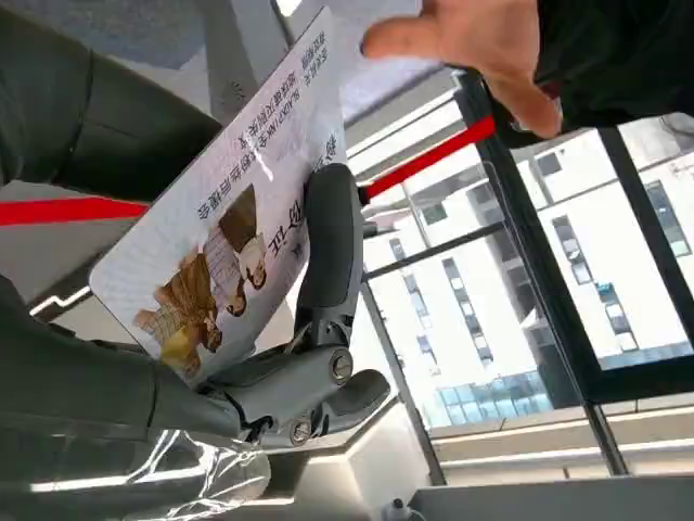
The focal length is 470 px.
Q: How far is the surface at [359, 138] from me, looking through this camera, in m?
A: From the lens, the surface at [359, 138] is about 3.407 m away.
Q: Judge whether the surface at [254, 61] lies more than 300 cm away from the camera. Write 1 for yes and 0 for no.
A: 0
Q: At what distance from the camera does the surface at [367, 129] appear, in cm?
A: The surface at [367, 129] sits 337.1 cm from the camera.
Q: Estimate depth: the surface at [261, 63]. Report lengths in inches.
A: Along the camera's viewing axis, the surface at [261, 63] is 52.0 in out.
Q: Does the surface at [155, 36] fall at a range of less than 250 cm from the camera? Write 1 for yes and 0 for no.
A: 1
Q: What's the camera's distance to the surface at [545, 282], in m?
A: Along the camera's viewing axis, the surface at [545, 282] is 3.124 m out.
